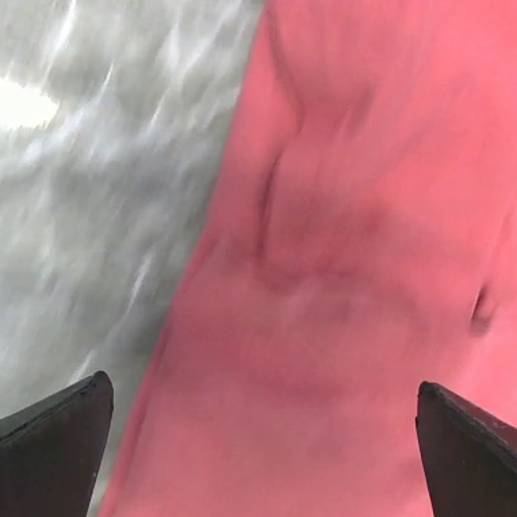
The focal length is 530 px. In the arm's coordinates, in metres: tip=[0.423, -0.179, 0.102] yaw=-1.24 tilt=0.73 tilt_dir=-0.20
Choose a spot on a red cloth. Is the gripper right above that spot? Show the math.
Red cloth: pixel (445, 168)
Where the gripper would land: (188, 319)
Gap right in the image: about 0.121 m
Gap up in the image: about 0.063 m
Image right, in the arm's axes = (cos(yaw), sin(yaw)) = (cos(-1.24), sin(-1.24)) = (0.325, -0.946)
Image up, in the arm's axes = (-sin(yaw), cos(yaw)) = (0.946, 0.325)
Move = gap right * image right + gap up * image up = 0.121 * (0.325, -0.946) + 0.063 * (0.946, 0.325) = (0.099, -0.094) m
New position = tip + move = (0.423, -0.179) + (0.099, -0.094) = (0.522, -0.273) m
Distance to move = sqrt(0.099^2 + (-0.094)^2) = 0.137 m
Lined up (within 0.02 m)? 0.137 >= 0.02, so no
